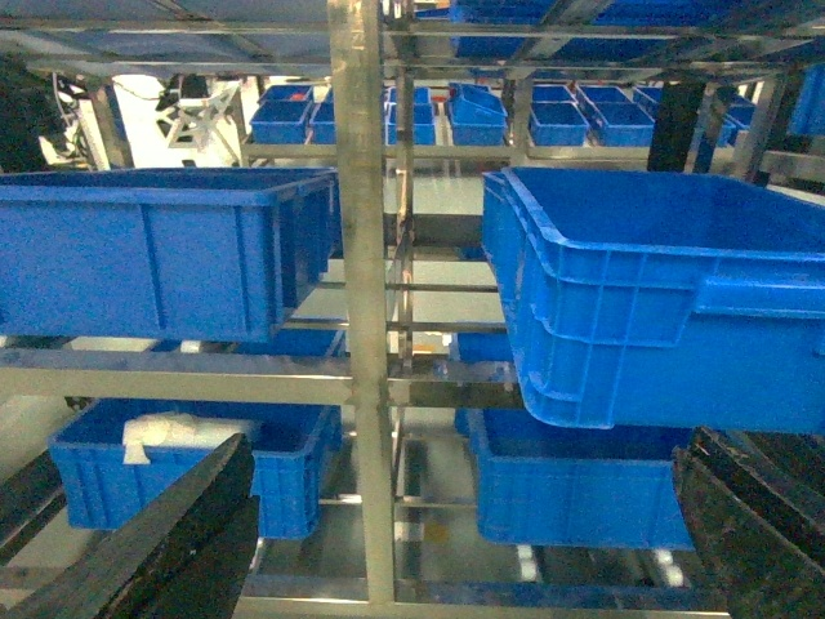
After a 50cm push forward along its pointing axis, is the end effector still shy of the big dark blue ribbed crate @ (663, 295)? no
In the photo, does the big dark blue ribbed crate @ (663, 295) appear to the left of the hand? no
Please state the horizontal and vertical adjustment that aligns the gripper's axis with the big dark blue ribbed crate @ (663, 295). right 17.5cm, down 11.6cm
